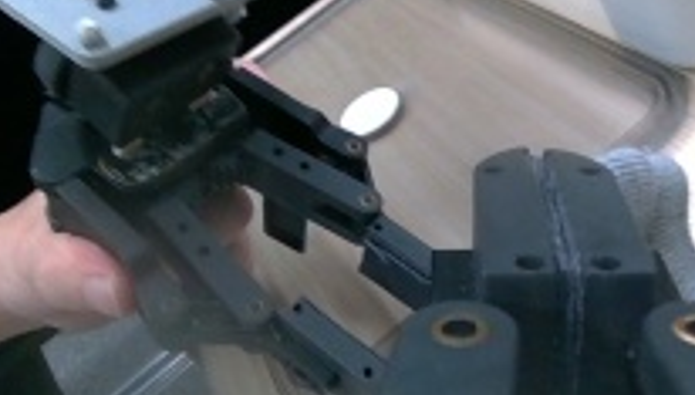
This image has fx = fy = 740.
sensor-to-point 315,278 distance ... 13.1 inches
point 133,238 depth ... 8.7 inches
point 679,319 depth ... 2.7 inches
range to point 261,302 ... 8.3 inches
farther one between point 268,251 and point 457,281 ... point 268,251
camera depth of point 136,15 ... 7.9 inches
